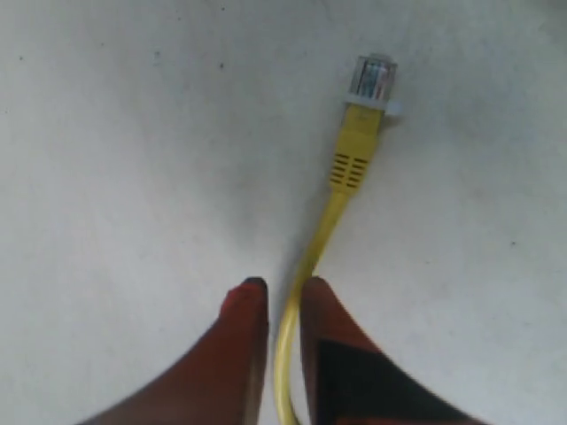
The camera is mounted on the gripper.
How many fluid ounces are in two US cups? 16 fluid ounces
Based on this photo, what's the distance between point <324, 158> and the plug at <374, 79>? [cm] 2.9 cm.
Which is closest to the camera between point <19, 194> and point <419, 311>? Point <419, 311>.
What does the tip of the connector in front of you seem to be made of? It seems to be made of clear plastic.
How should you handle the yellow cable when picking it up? Grip gently, without kinking it
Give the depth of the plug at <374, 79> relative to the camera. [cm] 12.7 cm.
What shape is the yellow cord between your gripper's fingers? It is long and thin, with a gentle curve.
